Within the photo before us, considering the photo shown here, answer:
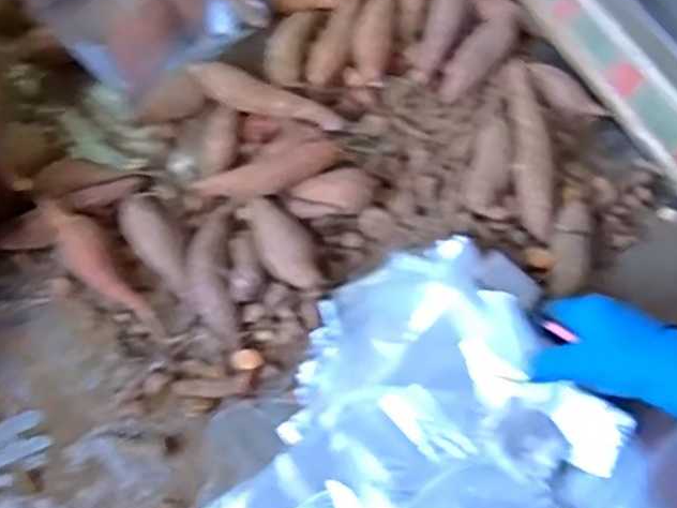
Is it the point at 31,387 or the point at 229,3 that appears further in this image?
the point at 229,3

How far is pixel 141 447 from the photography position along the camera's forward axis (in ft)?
1.852

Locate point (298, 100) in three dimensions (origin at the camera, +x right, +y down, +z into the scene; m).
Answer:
(-0.034, -0.128, 0.653)

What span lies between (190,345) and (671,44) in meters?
0.426

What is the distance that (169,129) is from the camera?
67.5 centimetres

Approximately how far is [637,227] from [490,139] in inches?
5.42

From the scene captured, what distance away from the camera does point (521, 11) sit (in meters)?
0.707

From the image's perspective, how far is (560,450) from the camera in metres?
0.547

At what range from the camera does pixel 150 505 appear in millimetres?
550

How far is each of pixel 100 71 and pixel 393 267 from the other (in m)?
0.314

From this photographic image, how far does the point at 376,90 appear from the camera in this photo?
691 mm

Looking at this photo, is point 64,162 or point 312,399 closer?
point 312,399

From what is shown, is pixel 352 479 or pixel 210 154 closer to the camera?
pixel 352 479

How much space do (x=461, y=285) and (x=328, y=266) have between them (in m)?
0.109

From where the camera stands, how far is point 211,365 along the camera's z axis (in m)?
0.585

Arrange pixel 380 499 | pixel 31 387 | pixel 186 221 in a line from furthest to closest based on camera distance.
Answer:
pixel 186 221, pixel 31 387, pixel 380 499

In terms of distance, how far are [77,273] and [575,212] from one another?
39.0cm

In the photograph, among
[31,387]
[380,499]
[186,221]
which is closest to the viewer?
[380,499]

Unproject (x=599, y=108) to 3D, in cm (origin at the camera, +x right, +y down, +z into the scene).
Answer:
(21.9, -12.2, 66.5)

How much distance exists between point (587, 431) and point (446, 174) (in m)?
0.227

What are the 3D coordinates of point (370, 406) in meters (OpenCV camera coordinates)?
(0.022, 0.107, 0.555)

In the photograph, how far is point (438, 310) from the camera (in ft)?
1.851

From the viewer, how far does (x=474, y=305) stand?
55.4cm
